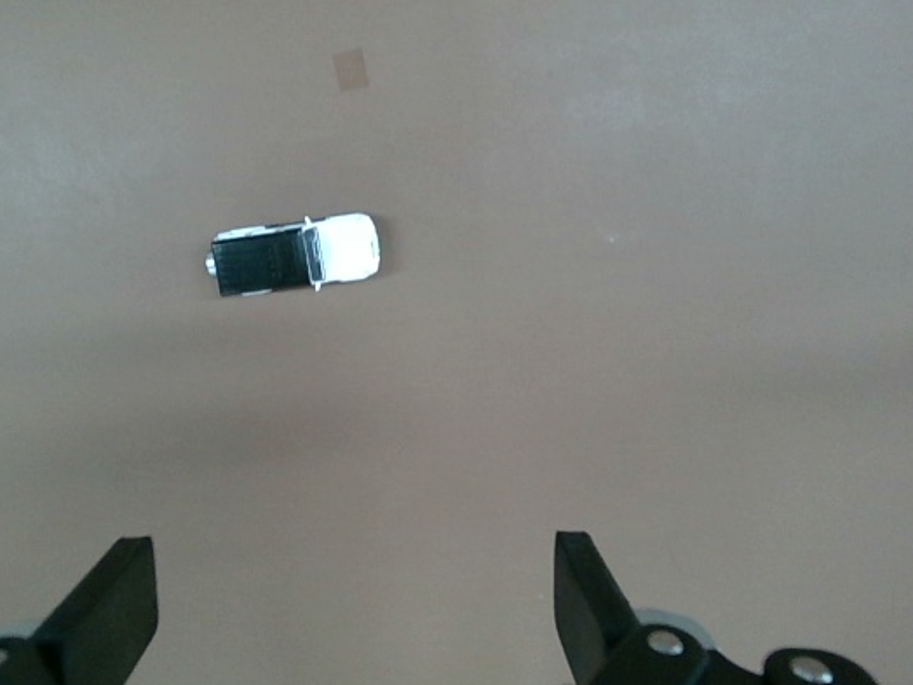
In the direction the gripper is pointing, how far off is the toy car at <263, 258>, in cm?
I'd say 36.2 centimetres.
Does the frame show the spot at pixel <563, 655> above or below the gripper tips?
In the frame, the spot at pixel <563, 655> is below the gripper tips.
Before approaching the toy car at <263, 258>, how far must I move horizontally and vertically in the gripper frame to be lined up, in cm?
You'd move 9.7 centimetres to the left and 5.7 centimetres up.
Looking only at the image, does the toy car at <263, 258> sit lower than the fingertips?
No.
